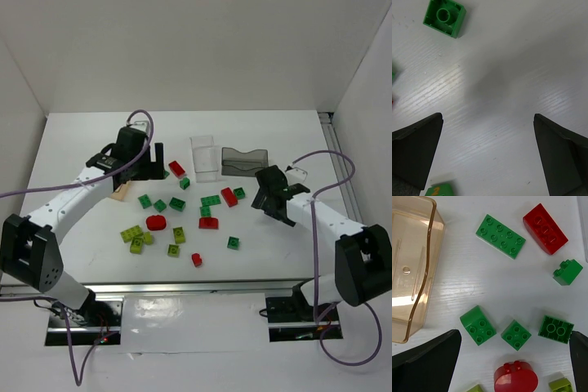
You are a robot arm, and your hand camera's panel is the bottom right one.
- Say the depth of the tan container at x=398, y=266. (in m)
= 0.267
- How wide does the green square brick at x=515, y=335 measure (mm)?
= 34
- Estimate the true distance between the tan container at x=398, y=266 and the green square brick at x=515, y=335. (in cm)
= 18.5
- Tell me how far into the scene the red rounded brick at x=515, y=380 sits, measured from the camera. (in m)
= 0.279
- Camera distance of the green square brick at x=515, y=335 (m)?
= 0.283
